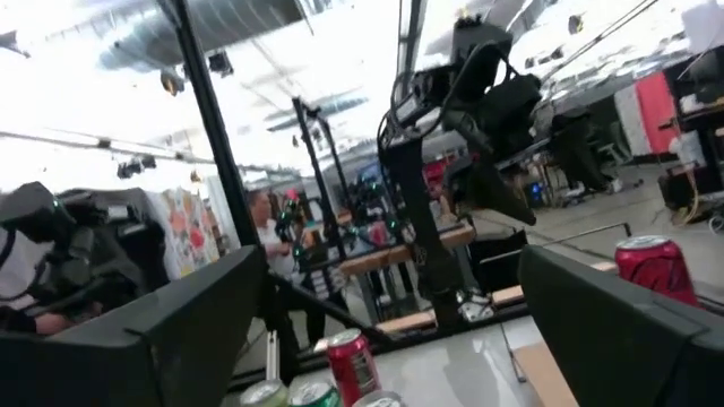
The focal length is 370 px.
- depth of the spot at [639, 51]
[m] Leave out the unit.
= 4.191
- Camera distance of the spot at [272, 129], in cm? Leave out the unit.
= 475.6
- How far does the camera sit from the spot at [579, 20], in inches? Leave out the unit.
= 172.4
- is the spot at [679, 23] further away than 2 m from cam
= Yes
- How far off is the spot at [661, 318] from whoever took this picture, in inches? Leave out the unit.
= 2.5
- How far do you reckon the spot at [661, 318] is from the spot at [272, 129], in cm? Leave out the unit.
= 494.4
